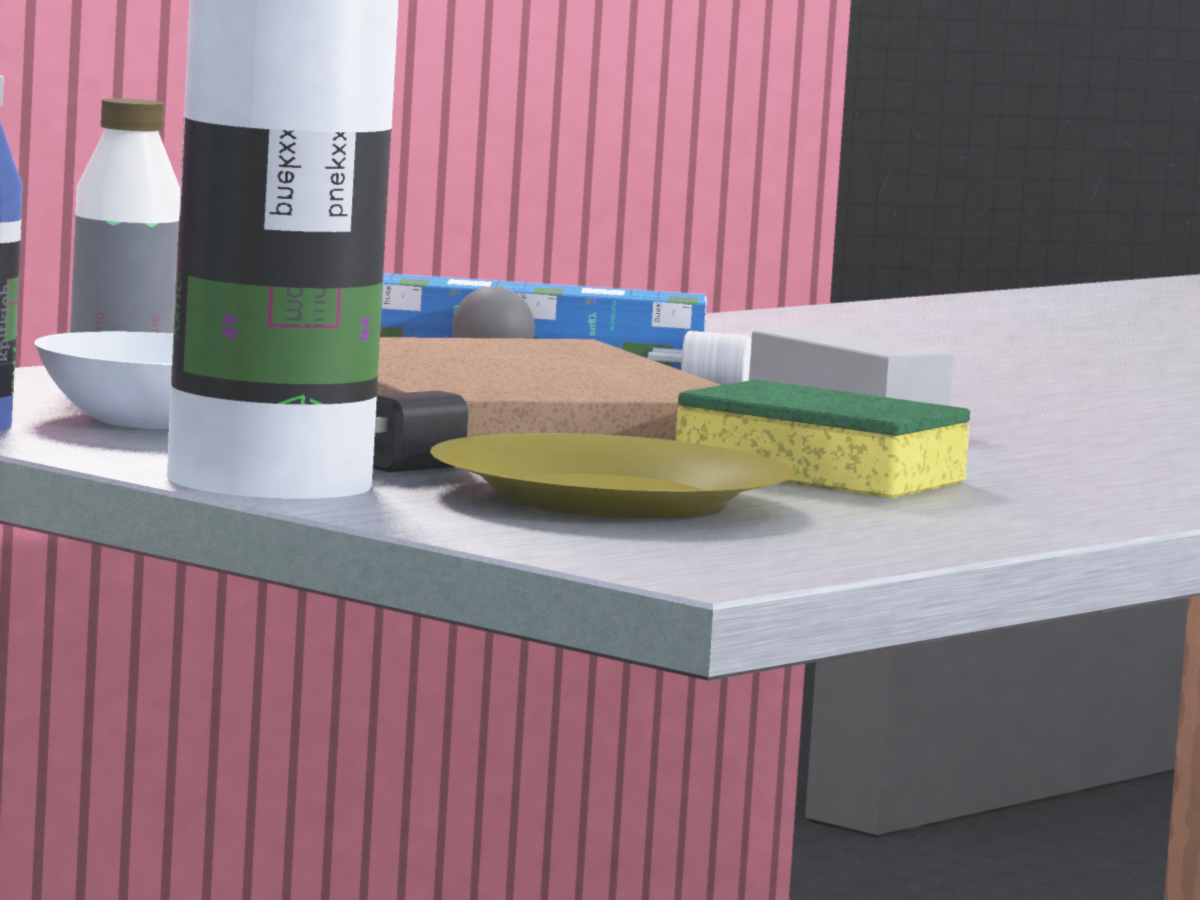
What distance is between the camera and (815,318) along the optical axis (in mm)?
2754

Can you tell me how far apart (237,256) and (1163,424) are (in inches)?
23.87

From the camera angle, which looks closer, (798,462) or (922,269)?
(798,462)

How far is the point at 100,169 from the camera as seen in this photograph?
2.26 metres

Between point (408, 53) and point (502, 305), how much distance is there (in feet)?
2.12

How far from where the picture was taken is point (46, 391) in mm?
2259

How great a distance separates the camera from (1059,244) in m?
5.70

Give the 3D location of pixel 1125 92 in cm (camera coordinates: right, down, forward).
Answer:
(63.4, -43.1, 569.6)

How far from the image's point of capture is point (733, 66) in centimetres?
329.2

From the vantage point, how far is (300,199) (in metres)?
1.97

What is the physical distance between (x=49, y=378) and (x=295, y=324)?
358 mm

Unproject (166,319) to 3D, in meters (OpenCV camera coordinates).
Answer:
(-0.209, -0.063, 2.278)

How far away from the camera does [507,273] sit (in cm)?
314.1

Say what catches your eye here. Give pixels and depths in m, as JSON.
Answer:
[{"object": "bottle", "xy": [126, 226], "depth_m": 2.258}, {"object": "ball", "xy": [493, 315], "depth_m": 2.418}]

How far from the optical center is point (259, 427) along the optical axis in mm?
1981

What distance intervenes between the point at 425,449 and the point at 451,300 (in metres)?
0.39

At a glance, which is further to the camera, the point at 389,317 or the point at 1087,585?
the point at 389,317
